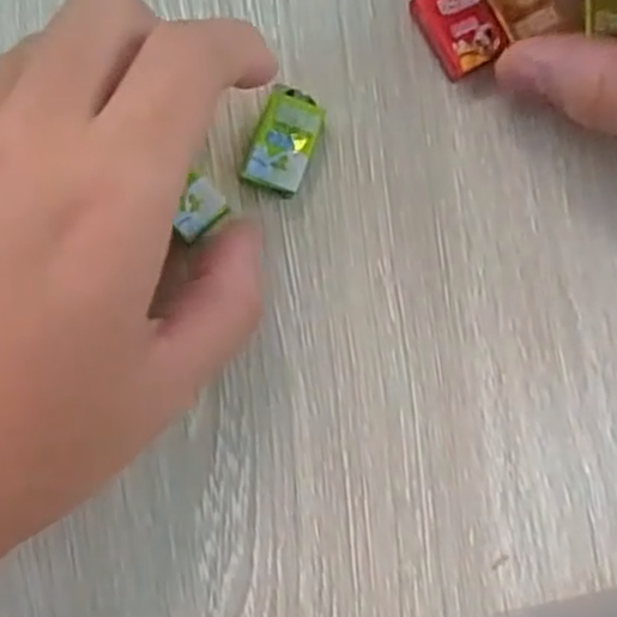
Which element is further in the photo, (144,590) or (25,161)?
(144,590)

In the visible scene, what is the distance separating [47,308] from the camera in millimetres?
157

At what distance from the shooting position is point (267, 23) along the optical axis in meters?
0.234

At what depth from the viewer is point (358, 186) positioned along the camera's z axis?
234 mm

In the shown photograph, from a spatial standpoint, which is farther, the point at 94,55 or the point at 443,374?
the point at 443,374

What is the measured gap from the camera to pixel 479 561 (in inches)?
9.11

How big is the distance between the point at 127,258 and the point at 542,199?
4.98 inches

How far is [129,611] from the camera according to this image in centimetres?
22.1

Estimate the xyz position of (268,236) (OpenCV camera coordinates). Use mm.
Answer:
(-12, -20, 231)

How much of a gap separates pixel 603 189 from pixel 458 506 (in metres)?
0.097

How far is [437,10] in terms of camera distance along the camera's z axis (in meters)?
0.230

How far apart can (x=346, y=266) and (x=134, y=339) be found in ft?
0.258

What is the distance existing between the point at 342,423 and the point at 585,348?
0.070 metres

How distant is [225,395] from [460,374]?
66mm

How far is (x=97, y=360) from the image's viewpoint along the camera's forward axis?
0.548 feet

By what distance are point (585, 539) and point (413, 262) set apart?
89mm

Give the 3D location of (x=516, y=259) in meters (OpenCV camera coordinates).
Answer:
(0.057, -0.014, 0.237)

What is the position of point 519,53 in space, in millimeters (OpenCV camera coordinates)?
(53, -65, 219)

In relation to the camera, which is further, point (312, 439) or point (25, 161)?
point (312, 439)

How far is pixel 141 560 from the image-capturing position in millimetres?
223

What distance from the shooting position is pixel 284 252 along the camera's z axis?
9.10 inches
